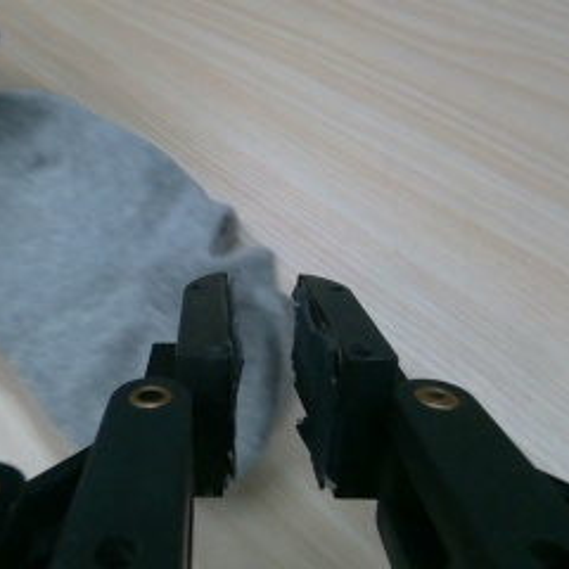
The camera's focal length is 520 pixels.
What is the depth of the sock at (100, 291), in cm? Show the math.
Real span: about 8.5 cm
Edges: (16, 376), (202, 190)
Span in the image = sqrt((202 - 16)^2 + (376 - 190)^2) = 263 px
Depth = focal length * real span / span in the image = 520 * 8.5 / 263 = 16.8 cm
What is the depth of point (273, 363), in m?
0.136
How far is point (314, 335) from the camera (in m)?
0.082
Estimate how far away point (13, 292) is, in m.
0.171
